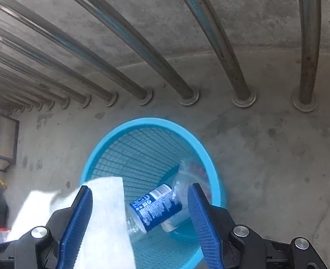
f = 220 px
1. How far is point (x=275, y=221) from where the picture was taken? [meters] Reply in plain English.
0.383 meters from the camera.
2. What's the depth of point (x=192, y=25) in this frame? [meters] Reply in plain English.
It's 0.473 meters away.
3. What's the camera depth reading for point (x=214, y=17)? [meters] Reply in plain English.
Its depth is about 0.264 meters.
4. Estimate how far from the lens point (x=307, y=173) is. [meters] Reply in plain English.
Estimated at 0.381 meters.
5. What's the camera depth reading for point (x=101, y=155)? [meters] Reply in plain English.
0.360 meters from the camera.
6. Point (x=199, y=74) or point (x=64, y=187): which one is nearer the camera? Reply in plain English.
The nearer one is point (x=199, y=74).
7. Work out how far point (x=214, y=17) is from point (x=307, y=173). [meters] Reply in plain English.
Somewhere around 0.354 meters.
